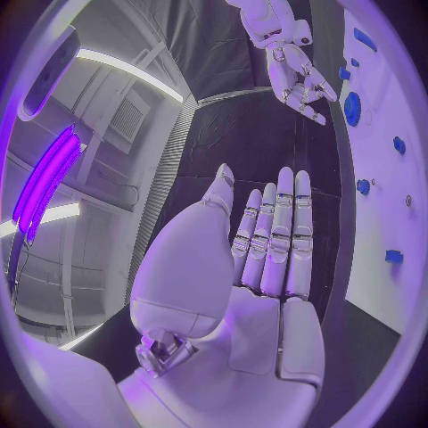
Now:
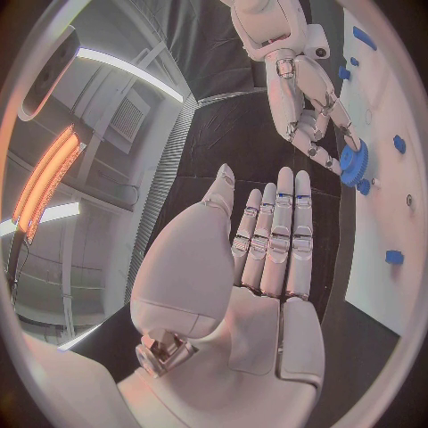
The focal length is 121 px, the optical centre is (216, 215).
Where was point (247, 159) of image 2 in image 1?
[247, 159]
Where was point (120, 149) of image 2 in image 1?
[120, 149]
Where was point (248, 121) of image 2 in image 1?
[248, 121]
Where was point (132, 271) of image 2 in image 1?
[132, 271]
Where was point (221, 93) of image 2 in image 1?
[221, 93]
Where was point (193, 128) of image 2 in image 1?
[192, 129]
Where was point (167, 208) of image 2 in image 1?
[167, 208]
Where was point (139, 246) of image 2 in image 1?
[139, 246]
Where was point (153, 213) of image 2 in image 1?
[153, 213]
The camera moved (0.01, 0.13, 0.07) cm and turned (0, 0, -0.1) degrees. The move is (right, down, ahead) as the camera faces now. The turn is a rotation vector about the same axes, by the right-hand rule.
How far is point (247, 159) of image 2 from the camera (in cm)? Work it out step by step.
Same point in image 1: (247, 159)
Lens distortion: too large to triangulate
Depth by eye ~ 83.8 cm
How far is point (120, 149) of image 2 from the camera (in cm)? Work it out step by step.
Same point in image 1: (120, 149)
Lens distortion: too large to triangulate
Depth by eye ~ 155.2 cm
